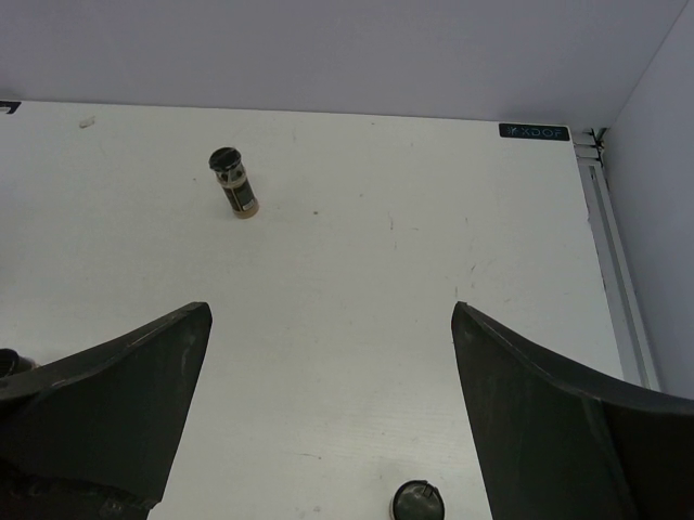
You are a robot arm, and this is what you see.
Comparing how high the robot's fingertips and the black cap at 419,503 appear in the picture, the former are higher.
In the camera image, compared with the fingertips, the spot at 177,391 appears lower.
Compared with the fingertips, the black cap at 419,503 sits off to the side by 6 centimetres to the right.
